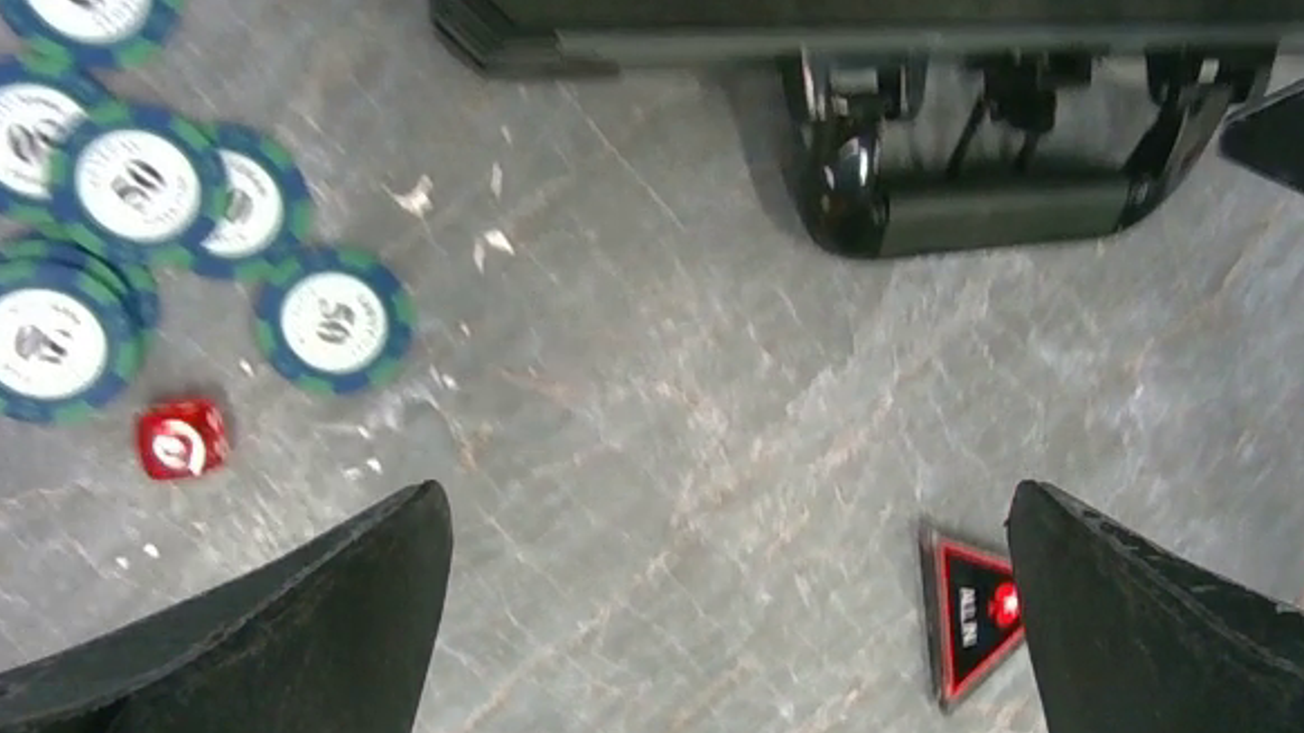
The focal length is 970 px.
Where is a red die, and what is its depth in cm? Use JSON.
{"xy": [182, 424], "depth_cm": 24.4}
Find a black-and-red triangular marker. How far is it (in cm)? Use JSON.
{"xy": [973, 617], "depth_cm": 34.2}
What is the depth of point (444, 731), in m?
0.293
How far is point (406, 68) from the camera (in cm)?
26.1
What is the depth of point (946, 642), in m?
0.340
